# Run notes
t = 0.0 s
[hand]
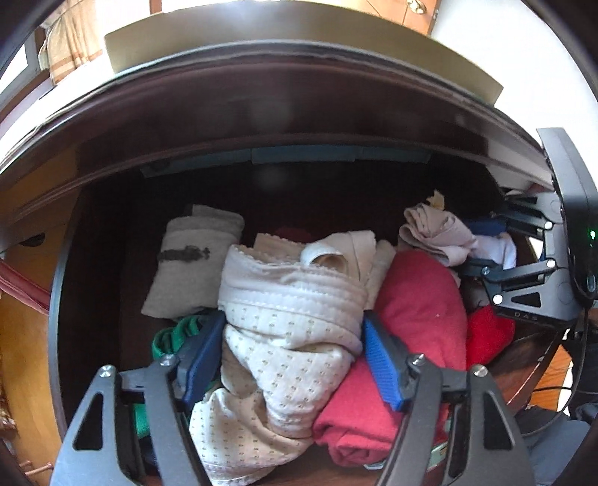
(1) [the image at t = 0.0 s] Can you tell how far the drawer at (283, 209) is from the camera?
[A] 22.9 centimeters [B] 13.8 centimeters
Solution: A
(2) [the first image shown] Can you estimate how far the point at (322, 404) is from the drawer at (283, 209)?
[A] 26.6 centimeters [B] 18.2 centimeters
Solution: B
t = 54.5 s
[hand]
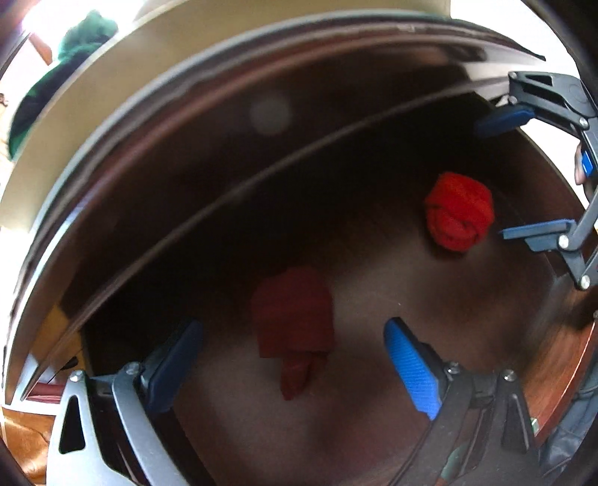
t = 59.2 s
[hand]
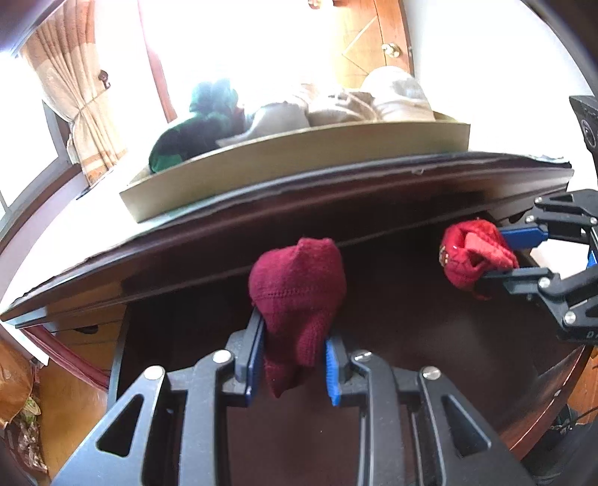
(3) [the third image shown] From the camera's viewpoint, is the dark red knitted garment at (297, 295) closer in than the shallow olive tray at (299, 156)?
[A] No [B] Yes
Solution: B
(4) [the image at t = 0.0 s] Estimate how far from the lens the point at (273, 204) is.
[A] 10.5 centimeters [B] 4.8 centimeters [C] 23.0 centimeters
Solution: C
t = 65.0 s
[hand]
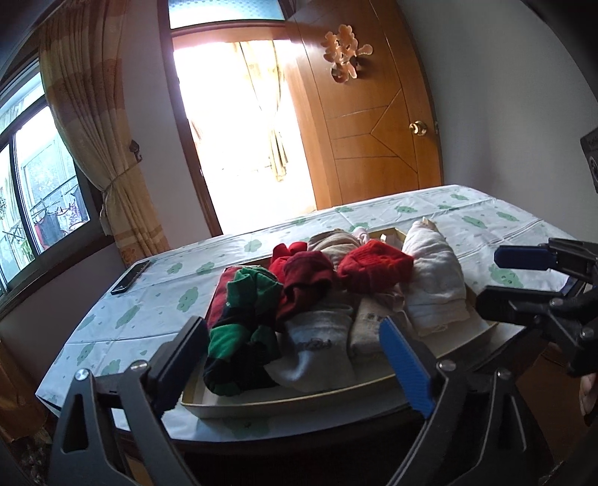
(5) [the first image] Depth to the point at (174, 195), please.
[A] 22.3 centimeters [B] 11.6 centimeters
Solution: A
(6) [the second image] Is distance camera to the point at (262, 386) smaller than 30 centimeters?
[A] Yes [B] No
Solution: A
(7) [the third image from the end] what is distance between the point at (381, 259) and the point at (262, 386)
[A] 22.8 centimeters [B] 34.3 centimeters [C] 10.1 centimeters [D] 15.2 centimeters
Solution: D
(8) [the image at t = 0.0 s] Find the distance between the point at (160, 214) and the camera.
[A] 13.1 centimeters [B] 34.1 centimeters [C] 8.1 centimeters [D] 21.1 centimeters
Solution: D
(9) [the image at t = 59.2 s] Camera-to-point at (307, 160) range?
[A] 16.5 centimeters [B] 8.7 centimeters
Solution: A
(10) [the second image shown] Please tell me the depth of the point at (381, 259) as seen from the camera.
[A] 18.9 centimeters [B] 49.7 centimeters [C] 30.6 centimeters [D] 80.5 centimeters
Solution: A
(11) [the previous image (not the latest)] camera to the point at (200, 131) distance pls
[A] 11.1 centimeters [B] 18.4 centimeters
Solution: B
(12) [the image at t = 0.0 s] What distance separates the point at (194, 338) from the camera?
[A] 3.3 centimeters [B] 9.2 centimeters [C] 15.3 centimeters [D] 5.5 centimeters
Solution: B
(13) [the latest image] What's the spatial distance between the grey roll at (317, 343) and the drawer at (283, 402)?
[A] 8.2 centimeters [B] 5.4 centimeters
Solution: B
